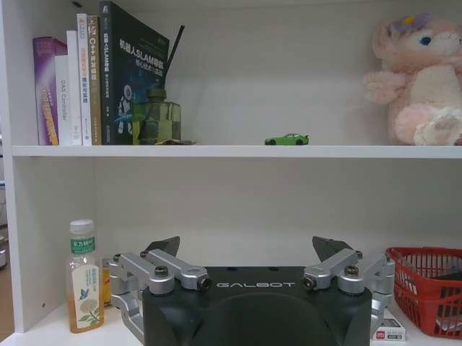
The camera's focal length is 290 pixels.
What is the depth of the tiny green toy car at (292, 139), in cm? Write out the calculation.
Actual size ≈ 8.0 cm
Edge pixels: (266, 139), (309, 139)
Size in pixels = 309 - 266 = 43 px
Distance = focal length · actual size / size in pixels = 290 · 8.0 / 43 = 54.0 cm
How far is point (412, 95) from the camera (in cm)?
52.9
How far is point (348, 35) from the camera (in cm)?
63.4
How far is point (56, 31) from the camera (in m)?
0.592
